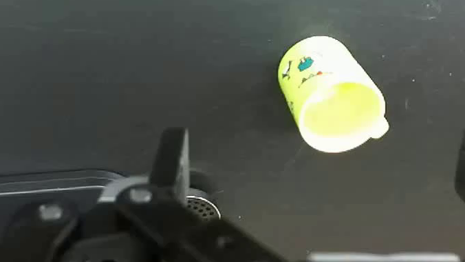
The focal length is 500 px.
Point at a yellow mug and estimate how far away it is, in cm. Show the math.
Position in the image: (337, 120)
Edge pixels: (307, 38), (356, 146)
Apparent size = √((356 - 307)² + (146 - 38)²) = 119 px
Real size ≈ 12.5 cm
Distance = focal length · real size / apparent size = 500 · 12.5 / 119 = 52.5 cm
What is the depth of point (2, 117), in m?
0.541
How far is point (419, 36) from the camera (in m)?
0.570
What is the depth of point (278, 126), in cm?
60.7
